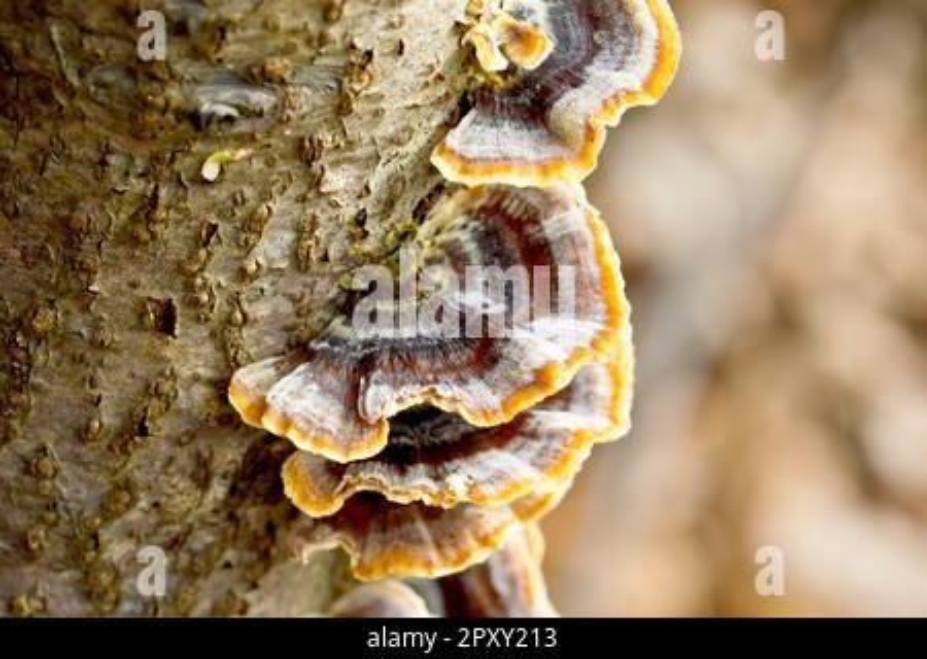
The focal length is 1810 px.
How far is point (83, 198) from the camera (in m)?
0.199
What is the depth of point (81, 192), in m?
0.198
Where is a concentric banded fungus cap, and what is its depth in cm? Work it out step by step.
Location: (452, 326)
Edges: (258, 425), (608, 244)
Span in the image = sqrt((608 - 258)^2 + (425 - 244)^2) = 394 px
Physical span ≈ 4.8 cm
Depth = focal length * physical span / span in the image = 1810 * 4.8 / 394 = 22.1 cm
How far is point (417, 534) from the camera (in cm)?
23.3
